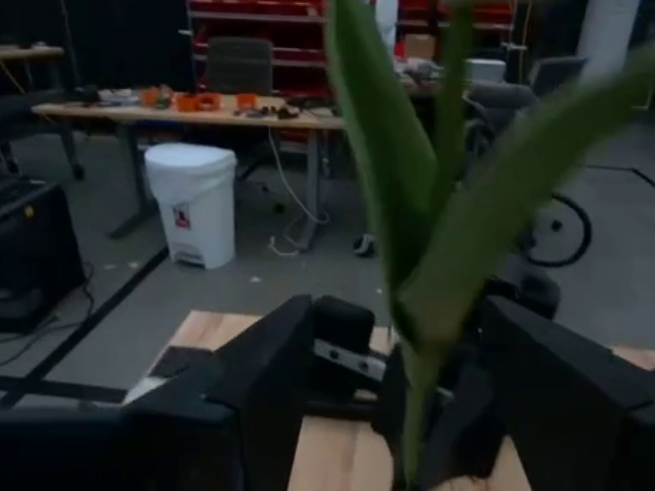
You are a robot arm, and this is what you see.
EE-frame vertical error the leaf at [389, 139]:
4 centimetres up.
